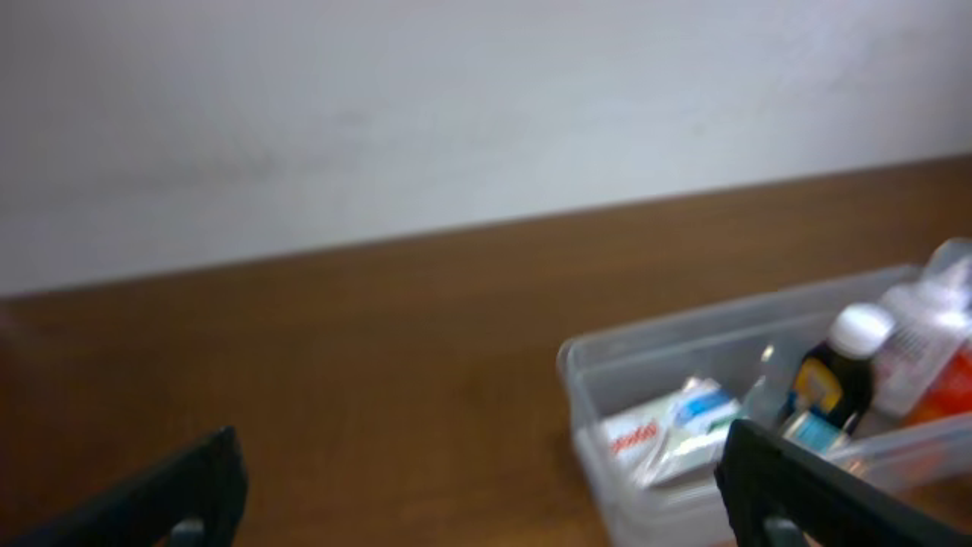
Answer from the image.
How far are the tips of the gripper jaws from the bottle near (831, 395)?

about 375 mm

Robot self-check: advance 200 mm in gripper direction; still short of the container near (626, 365)?

yep

how much do we shift the wrist sideways to center the fingers on the container near (626, 365)

right: 111 mm

